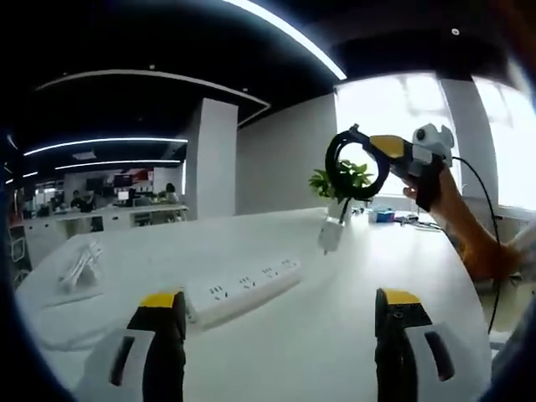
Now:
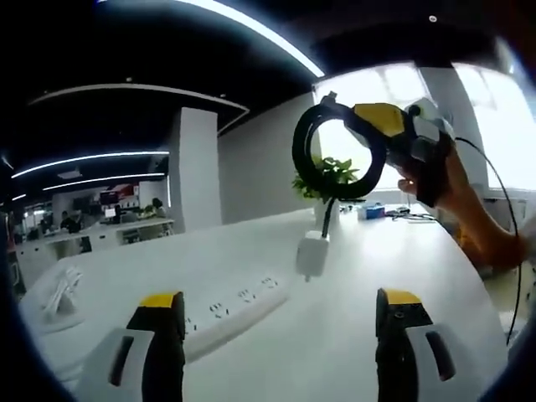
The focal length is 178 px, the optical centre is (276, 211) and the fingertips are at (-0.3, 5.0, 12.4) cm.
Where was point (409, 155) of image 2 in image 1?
[407, 171]
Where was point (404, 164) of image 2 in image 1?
[407, 175]
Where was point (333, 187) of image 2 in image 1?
[349, 188]
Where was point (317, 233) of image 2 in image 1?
[335, 220]
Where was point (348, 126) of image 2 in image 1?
[365, 148]
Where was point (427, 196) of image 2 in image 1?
[426, 204]
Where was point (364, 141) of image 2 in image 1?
[375, 159]
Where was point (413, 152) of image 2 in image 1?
[410, 169]
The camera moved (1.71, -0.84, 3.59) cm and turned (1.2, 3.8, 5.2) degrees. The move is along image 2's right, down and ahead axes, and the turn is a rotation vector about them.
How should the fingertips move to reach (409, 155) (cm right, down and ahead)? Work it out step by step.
In image 1: (407, 171)
Lens distortion: too large to triangulate
Depth by eye ≈ 13.9 cm
Right of the camera ≈ 13.9 cm
Down from the camera ≈ -5.8 cm
From the fingertips = (right, down, depth) - fingertips = (13.9, -5.8, 13.9) - (-0.3, 5.0, 12.4) = (14.2, -10.8, 1.5) cm
Is that point where the fingertips would close? no
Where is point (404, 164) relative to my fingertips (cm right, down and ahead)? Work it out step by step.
In image 1: (407, 175)
Lens distortion: too large to triangulate
Depth by eye ≈ 17.4 cm
Right of the camera ≈ 16.2 cm
Down from the camera ≈ -5.9 cm
From the fingertips = (right, down, depth) - fingertips = (16.2, -5.9, 17.4) - (-0.3, 5.0, 12.4) = (16.5, -10.9, 5.0) cm
Is that point where the fingertips would close? no
